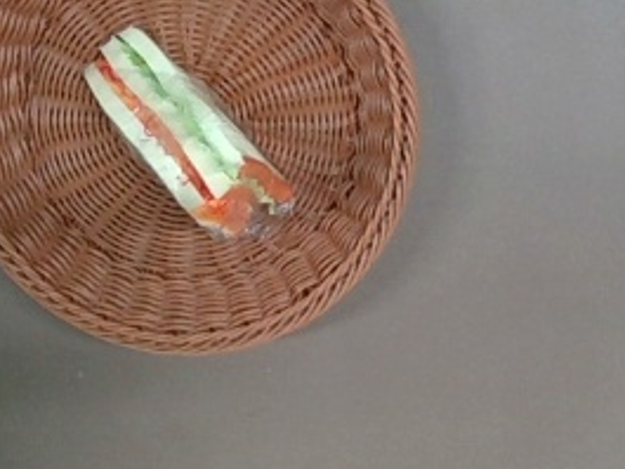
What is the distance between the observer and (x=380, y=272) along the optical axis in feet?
2.118

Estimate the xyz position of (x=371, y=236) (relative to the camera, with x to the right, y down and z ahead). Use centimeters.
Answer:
(3.8, 0.1, 58.2)

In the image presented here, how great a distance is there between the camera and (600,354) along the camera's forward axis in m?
0.657

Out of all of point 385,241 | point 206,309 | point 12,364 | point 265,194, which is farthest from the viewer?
point 12,364

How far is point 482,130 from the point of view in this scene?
62.1 centimetres

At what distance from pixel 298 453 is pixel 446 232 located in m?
0.197

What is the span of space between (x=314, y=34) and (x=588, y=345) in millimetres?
296

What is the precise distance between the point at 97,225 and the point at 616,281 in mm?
364

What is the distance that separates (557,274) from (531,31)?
17.1 cm

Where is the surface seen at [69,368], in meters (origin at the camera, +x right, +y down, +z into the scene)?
(-0.173, 0.096, 0.666)

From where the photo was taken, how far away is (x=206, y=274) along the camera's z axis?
62.8 centimetres

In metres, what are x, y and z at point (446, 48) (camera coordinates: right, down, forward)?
(0.091, -0.126, 0.609)

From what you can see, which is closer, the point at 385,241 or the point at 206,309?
the point at 385,241

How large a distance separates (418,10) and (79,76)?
0.746 ft

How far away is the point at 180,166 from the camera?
52.2cm

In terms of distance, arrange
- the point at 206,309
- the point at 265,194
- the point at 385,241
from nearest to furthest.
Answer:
the point at 265,194
the point at 385,241
the point at 206,309

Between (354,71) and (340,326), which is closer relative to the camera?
(354,71)

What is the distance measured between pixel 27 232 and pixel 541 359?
0.367 m

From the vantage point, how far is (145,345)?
1.980ft

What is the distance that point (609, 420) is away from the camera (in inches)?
26.35

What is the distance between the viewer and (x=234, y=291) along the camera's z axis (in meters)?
0.621

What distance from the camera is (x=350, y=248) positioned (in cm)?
59.3
